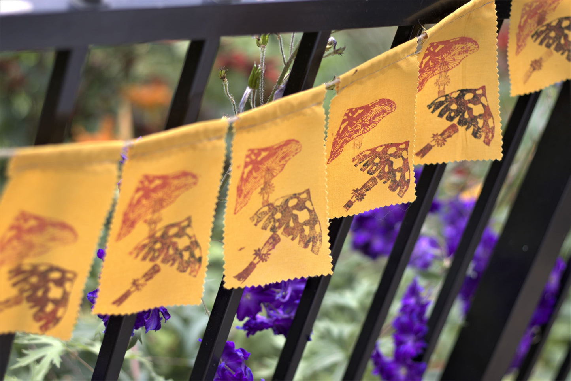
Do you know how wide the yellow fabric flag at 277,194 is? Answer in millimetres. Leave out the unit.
79
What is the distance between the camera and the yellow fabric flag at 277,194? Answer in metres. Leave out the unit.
0.614
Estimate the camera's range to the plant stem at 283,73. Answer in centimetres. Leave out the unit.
65.7
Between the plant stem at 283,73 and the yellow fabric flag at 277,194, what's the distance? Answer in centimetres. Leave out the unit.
11.5
